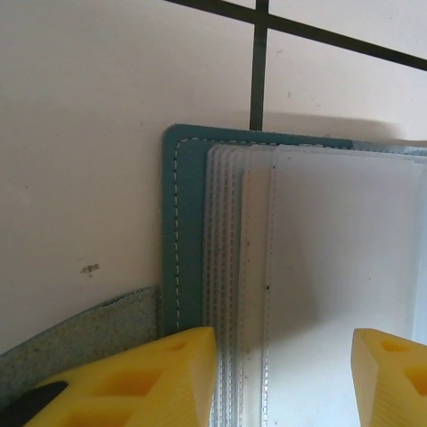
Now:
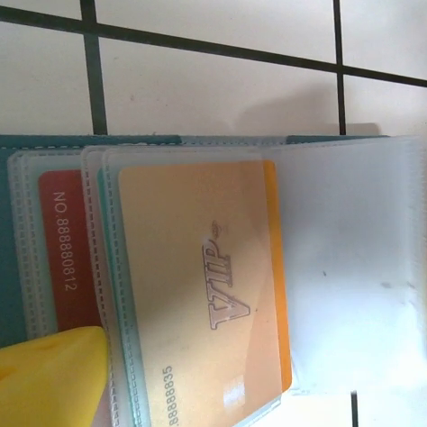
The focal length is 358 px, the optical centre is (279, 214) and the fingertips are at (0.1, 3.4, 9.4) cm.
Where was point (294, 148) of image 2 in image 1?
out of view
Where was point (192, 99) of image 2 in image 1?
[344, 101]
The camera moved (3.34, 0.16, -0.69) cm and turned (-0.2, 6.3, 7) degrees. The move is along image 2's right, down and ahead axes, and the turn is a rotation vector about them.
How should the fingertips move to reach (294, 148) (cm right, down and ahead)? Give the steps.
In image 1: out of view, so can't triangulate
Depth by eye ≈ 13.4 cm
Right of the camera = (x - centre x) × depth / focal length = (294 - 279) × 13.4 / 358 = 0.6 cm
Down from the camera = (y - centre y) × depth / focal length = (148 - 214) × 13.4 / 358 = -2.5 cm
From the fingertips = (right, down, depth) - fingertips = (0.6, -2.5, 13.4) - (0.1, 3.4, 9.4) = (0.5, -5.9, 4.0) cm
Between the fingers? no
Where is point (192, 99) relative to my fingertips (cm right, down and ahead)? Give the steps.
In image 1: (344, 101)
Lens distortion: small
Without the rotation = (344, 101) rotated by (0.2, -6.3, -7) degrees = (290, 96)
Shift in x = 290 - 192 = 98 px
Pixels from centre = 290 - 279 = 11 px
Depth = (focal length × move right - pixels from centre × move ahead) / shift = (358 × 3.34 - 11 × (-0.69)) / 98 = (1195.72 - (-7.59)) / 98 = 1203.31 / 98 = 12.3 cm
Right of the camera = (x - centre x) × depth / focal length = (192 - 279) × 12.3 / 358 = -3.0 cm
Down from the camera = (y - centre y) × depth / focal length = (99 - 214) × 12.3 / 358 = -4.0 cm
From the fingertips = (right, down, depth) - fingertips = (-3.0, -4.0, 12.3) - (0.1, 3.4, 9.4) = (-3.1, -7.4, 2.9) cm
Between the fingers? no
